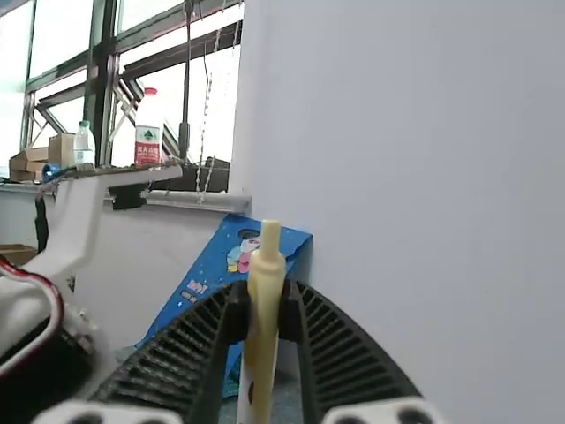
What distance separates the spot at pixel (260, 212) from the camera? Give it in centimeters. 70.6
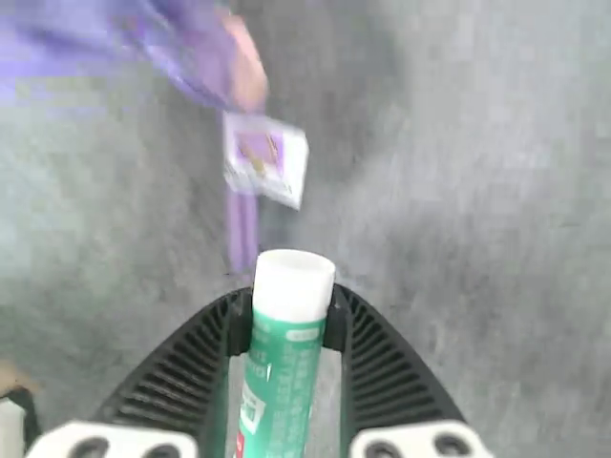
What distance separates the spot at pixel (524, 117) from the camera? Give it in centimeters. 20.8
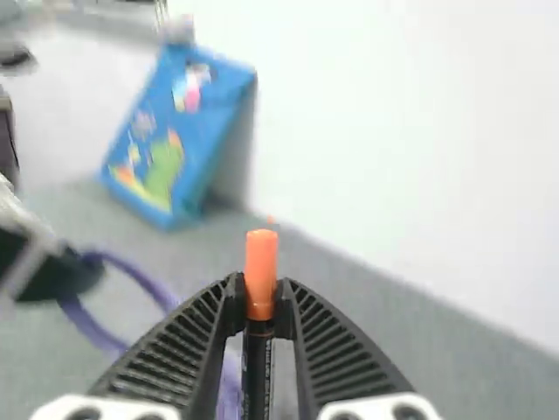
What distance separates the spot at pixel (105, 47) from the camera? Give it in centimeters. 85.5
